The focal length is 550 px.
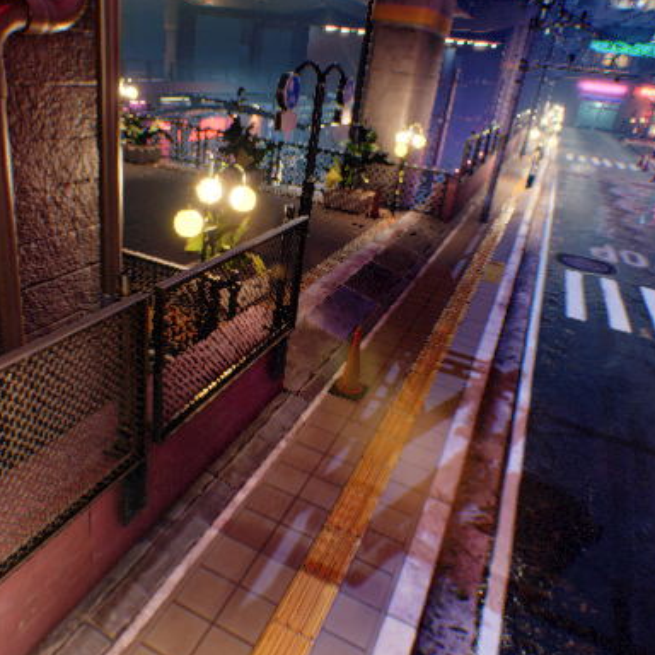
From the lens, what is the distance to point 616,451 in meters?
6.84

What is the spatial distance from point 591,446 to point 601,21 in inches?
2900

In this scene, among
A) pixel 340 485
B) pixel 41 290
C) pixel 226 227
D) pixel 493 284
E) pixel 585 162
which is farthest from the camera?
pixel 585 162

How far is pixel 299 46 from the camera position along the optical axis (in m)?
72.5

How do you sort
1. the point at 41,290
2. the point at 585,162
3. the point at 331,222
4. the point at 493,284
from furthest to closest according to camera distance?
the point at 585,162, the point at 331,222, the point at 493,284, the point at 41,290

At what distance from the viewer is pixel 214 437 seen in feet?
16.5

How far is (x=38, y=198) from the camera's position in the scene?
13.7ft

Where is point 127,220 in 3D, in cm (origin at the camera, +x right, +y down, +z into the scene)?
(-414, -221, 1085)

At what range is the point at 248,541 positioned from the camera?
14.8ft

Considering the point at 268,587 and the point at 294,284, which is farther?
the point at 294,284

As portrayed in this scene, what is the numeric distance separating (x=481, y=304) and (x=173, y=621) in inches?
298

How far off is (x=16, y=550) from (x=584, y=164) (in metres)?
36.8

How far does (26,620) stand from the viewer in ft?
10.8

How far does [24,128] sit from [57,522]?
9.23 ft

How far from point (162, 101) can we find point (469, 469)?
3072cm

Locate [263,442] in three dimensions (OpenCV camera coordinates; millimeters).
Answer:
(-666, 1146, 5584)

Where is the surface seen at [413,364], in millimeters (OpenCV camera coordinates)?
(1145, 471, 7567)

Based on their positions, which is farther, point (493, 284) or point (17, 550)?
point (493, 284)

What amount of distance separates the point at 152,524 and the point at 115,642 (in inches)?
36.2

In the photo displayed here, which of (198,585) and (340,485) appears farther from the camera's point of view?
(340,485)

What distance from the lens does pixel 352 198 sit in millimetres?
13485

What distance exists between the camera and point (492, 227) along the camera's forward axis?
1511 cm

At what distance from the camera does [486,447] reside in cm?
648
